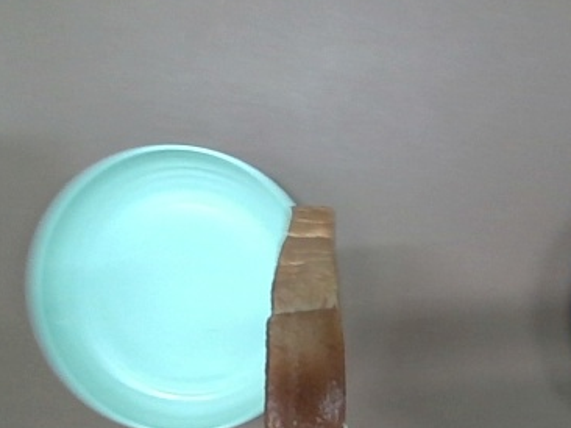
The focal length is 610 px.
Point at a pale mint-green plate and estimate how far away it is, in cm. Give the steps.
Pixel: (155, 252)
Edge pixels: (132, 425), (173, 146)
Span in the image = sqrt((173 - 132)**2 + (425 - 146)**2) = 282 px
Actual span ~ 19.6 cm
Depth = focal length * actual span / span in the image = 610 * 19.6 / 282 = 42.4 cm
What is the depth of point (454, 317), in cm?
42.2
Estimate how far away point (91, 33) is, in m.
0.41
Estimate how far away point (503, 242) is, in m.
0.41
